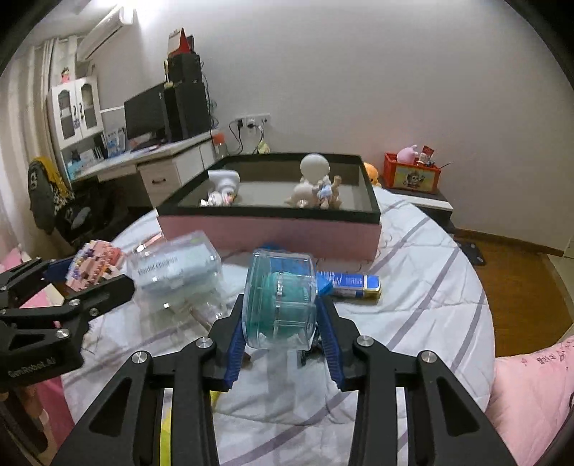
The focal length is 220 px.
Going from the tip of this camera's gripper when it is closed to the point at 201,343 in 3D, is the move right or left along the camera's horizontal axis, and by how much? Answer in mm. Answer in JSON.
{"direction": "left", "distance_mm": 32}

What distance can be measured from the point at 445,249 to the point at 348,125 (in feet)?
3.968

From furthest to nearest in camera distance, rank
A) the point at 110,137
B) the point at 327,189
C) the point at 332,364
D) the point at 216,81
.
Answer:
the point at 110,137 → the point at 216,81 → the point at 327,189 → the point at 332,364

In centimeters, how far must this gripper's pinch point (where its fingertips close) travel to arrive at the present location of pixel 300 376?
6.0

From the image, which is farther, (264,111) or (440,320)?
(264,111)

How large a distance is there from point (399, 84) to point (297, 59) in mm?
626

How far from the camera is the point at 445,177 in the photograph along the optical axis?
1.162 metres

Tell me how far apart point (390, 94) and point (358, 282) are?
1.345 metres

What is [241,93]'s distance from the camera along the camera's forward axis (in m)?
1.174

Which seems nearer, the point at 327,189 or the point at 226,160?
the point at 327,189

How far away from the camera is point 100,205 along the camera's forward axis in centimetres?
138.6

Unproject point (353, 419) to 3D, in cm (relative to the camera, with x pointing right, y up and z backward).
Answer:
(4.7, -11.4, -10.6)

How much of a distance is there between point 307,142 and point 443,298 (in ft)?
4.375

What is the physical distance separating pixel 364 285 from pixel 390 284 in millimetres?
37

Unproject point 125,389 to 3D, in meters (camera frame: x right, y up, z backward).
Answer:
(-0.052, -0.048, -0.048)

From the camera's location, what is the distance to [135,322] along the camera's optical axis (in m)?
0.178

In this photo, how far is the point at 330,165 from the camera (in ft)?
1.306

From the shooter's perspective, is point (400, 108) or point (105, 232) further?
point (105, 232)

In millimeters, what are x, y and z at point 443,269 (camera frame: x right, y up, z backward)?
(184, -26, -203)

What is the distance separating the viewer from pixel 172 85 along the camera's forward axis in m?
0.911

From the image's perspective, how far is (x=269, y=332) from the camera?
10.1 centimetres

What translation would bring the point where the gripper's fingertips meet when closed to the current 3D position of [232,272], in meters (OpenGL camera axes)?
(-0.055, 0.008, -0.106)

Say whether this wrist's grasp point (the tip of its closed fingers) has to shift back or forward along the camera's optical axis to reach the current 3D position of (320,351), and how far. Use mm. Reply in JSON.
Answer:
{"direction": "forward", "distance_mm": 25}

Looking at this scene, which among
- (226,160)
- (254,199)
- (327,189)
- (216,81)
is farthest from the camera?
(216,81)

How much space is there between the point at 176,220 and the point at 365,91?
131.1 cm

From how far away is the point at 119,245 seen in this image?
29.5 centimetres

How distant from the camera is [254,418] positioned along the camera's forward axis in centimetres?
11.4
